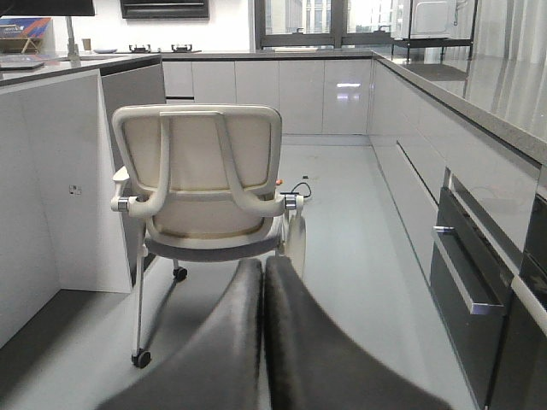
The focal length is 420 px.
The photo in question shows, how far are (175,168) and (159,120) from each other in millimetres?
138

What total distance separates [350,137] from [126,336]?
2.77m

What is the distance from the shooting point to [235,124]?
103.0 cm

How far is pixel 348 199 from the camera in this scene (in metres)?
2.60

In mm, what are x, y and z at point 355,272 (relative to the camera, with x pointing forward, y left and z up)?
(1829, -397, -371)

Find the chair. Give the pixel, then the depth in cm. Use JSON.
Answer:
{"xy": [197, 171], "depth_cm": 109.4}

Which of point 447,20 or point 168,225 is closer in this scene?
point 168,225

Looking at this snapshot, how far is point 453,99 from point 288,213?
58.1 cm

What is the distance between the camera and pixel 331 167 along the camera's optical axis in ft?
10.50

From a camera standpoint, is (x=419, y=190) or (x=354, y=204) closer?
(x=419, y=190)

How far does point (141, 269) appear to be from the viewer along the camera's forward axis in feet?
4.44

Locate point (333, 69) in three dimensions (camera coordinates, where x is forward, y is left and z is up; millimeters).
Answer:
(3545, -591, 988)

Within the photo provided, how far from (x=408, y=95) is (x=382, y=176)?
1111 mm

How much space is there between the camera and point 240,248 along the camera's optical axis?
1228mm

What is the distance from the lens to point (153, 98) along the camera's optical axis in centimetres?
188.5

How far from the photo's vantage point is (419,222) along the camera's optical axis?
5.866 feet

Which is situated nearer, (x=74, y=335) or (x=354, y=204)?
(x=74, y=335)

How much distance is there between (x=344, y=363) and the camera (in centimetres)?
6.9
